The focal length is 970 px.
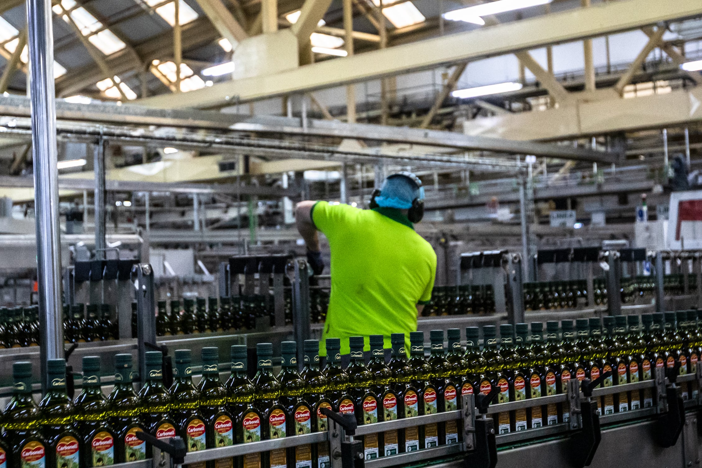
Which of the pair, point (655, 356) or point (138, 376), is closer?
point (138, 376)

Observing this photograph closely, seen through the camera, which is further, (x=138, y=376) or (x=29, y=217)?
(x=29, y=217)

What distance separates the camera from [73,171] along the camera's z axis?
18842 mm

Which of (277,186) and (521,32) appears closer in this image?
(521,32)

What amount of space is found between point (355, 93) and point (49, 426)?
15333 mm

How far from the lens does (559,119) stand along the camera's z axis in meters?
11.8

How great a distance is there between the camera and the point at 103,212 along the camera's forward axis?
6.36 meters

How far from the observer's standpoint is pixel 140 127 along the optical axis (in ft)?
25.2

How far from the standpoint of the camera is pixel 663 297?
355 inches

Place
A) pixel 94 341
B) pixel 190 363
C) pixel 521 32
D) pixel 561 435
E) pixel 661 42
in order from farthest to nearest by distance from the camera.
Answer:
pixel 661 42, pixel 521 32, pixel 94 341, pixel 561 435, pixel 190 363

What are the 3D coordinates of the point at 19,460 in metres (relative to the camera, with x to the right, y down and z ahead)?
(-0.69, 0.47, 2.03)

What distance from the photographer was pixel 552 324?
368cm

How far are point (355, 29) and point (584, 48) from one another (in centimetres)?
844

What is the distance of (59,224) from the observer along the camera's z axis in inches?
147

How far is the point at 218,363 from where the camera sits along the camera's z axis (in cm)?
260

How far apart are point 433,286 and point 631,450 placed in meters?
4.27

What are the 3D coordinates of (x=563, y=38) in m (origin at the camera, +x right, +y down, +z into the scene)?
(1.60, -1.47, 7.35)

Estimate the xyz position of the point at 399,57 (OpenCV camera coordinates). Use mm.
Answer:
(402, -1475, 8089)

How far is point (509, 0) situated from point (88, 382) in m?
6.60

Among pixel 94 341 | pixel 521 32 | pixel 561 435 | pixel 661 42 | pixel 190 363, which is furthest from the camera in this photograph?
pixel 661 42

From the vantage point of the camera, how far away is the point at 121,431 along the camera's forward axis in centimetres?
219

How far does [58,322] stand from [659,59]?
1381 centimetres

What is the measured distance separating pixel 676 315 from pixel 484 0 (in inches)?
222
